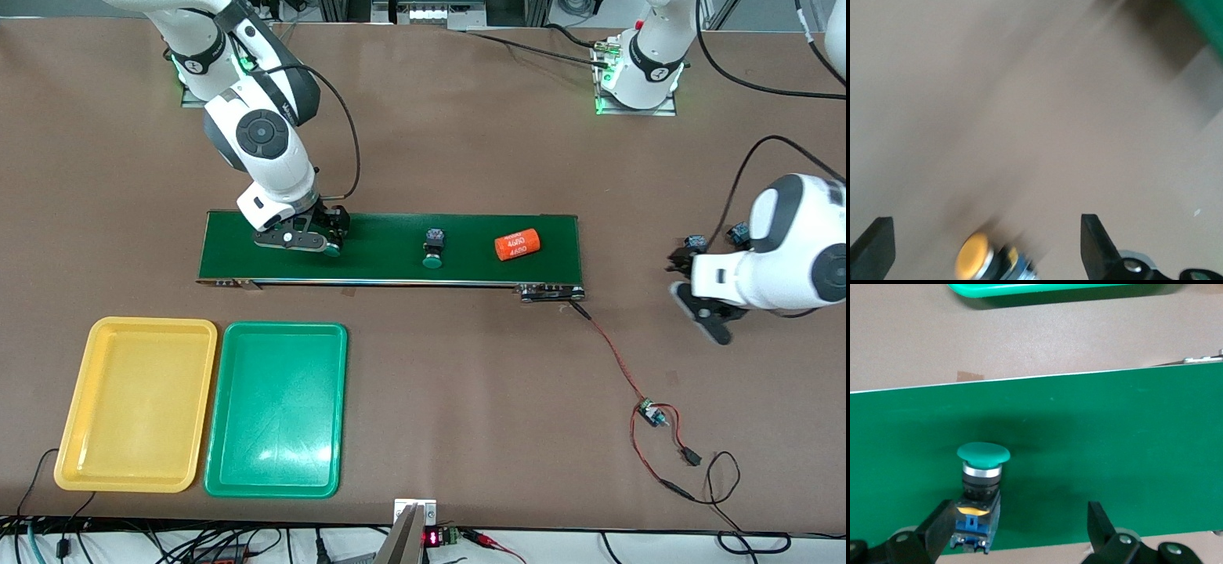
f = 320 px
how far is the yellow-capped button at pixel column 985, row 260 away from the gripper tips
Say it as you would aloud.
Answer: six inches
